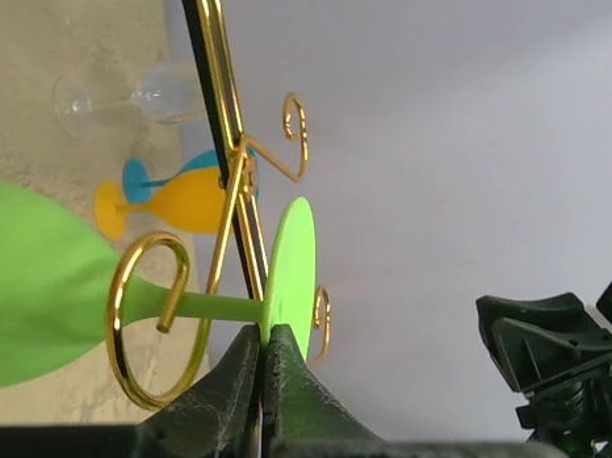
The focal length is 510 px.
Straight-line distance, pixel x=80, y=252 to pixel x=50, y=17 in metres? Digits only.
0.534

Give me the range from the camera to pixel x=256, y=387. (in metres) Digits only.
0.100

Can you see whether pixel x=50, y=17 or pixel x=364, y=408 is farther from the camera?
pixel x=364, y=408

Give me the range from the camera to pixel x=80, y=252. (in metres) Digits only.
0.127

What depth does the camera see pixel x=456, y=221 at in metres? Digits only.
0.860

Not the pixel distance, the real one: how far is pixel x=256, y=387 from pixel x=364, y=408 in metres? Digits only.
0.895

